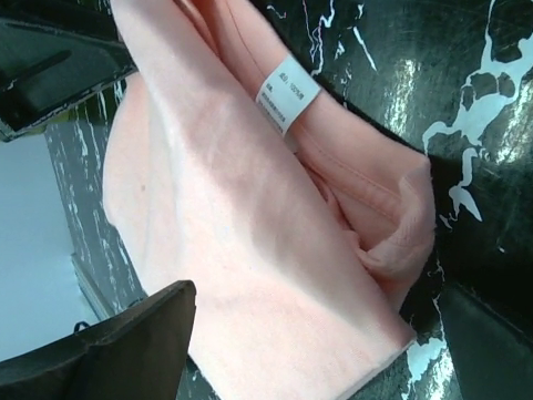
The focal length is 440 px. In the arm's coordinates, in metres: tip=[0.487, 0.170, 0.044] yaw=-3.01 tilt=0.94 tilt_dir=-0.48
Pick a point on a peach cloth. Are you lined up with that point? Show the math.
Peach cloth: pixel (304, 248)
Where the gripper would land, going straight down: (317, 287)
Offset right in the image ~ -0.005 m
Offset up in the image ~ 0.013 m
Image right, in the arm's axes = (cos(yaw), sin(yaw)) = (cos(-3.01), sin(-3.01)) = (-0.991, -0.131)
Image up, in the arm's axes = (-sin(yaw), cos(yaw)) = (0.131, -0.991)
Move = offset right * image right + offset up * image up = -0.005 * (-0.991, -0.131) + 0.013 * (0.131, -0.991) = (0.007, -0.012) m
Goal = tip + move = (0.487, 0.170) + (0.007, -0.012) = (0.494, 0.158) m
Length of the move = sqrt(0.007**2 + (-0.012)**2) = 0.014 m
Lined up (within 0.02 m)? 0.014 < 0.02, so yes
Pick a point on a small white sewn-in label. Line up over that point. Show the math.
Small white sewn-in label: pixel (287, 92)
Where the gripper would land, going straight down: (317, 287)
Offset right in the image ~ -0.046 m
Offset up in the image ~ 0.061 m
Image right, in the arm's axes = (cos(yaw), sin(yaw)) = (cos(-3.01), sin(-3.01)) = (-0.991, -0.131)
Image up, in the arm's axes = (-sin(yaw), cos(yaw)) = (0.131, -0.991)
Move = offset right * image right + offset up * image up = -0.046 * (-0.991, -0.131) + 0.061 * (0.131, -0.991) = (0.054, -0.054) m
Goal = tip + move = (0.487, 0.170) + (0.054, -0.054) = (0.541, 0.116) m
Length of the move = sqrt(0.054**2 + (-0.054)**2) = 0.076 m
Already lined up (within 0.02 m)? 0.076 >= 0.02, so no
